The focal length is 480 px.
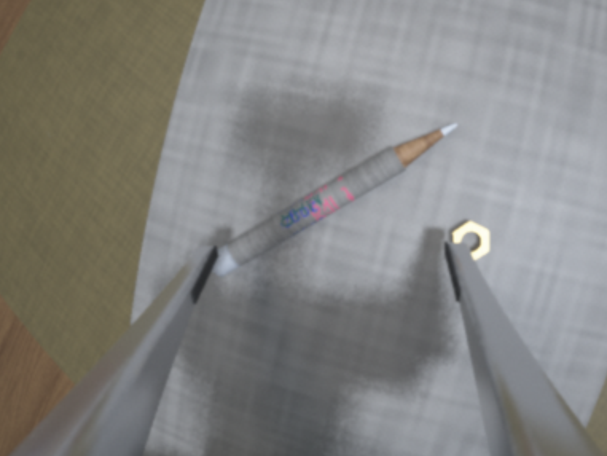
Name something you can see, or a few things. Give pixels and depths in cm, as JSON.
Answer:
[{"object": "nut", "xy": [480, 231], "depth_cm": 16.8}, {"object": "pen", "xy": [324, 201], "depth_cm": 17.9}]

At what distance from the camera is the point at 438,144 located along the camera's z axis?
0.18m

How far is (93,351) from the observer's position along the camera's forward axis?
9.11 inches

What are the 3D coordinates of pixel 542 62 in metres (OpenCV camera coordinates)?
(0.092, -0.064, 0.163)

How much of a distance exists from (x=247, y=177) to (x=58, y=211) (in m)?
0.11

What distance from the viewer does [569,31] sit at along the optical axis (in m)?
0.16

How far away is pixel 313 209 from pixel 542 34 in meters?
0.11

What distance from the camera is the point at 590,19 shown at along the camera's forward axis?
155 mm

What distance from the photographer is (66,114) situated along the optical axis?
0.23m

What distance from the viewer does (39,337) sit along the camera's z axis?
0.24m

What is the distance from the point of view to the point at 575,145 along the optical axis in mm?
162

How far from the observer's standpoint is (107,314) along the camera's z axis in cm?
22.6

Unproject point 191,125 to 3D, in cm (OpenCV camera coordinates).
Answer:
(-4.9, -4.4, 20.4)

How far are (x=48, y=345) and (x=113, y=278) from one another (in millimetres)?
68
